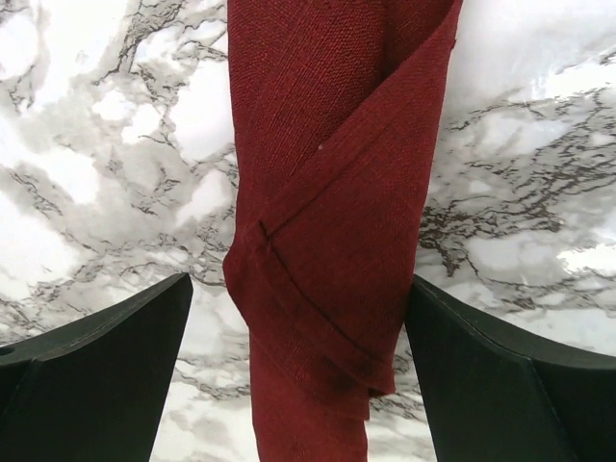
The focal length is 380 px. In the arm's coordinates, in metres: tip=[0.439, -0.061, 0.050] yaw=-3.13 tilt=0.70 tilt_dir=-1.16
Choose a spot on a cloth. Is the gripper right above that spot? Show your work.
Cloth: pixel (339, 79)
Spot straight below the gripper: (294, 283)
Gap right in the image ≈ 0.020 m
Gap up in the image ≈ 0.073 m
Image right, in the arm's axes = (cos(yaw), sin(yaw)) = (cos(-3.13), sin(-3.13)) = (-1.000, -0.012)
Image up, in the arm's axes = (-sin(yaw), cos(yaw)) = (0.012, -1.000)
Move = gap right · image right + gap up · image up = 0.020 · (-1.000, -0.012) + 0.073 · (0.012, -1.000) = (-0.019, -0.073) m
Target = tip + move = (0.439, -0.061) + (-0.019, -0.073) = (0.420, -0.134) m
Length of the move = √((-0.019)² + (-0.073)²) = 0.075 m
Lined up (within 0.02 m)? 0.075 ≥ 0.02, so no
